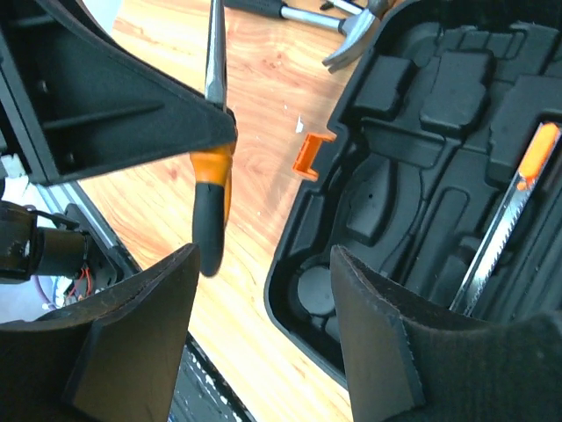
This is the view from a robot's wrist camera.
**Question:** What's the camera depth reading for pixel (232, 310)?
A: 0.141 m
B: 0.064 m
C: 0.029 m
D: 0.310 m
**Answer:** D: 0.310 m

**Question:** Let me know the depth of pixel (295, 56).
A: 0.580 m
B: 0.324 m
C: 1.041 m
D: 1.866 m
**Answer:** B: 0.324 m

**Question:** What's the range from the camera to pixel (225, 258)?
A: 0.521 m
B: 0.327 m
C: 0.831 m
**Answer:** B: 0.327 m

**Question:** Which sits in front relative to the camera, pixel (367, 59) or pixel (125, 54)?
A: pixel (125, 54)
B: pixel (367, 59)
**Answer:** A: pixel (125, 54)

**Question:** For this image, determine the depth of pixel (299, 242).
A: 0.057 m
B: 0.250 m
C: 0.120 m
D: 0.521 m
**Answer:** B: 0.250 m

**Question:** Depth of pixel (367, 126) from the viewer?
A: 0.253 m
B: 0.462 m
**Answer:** A: 0.253 m

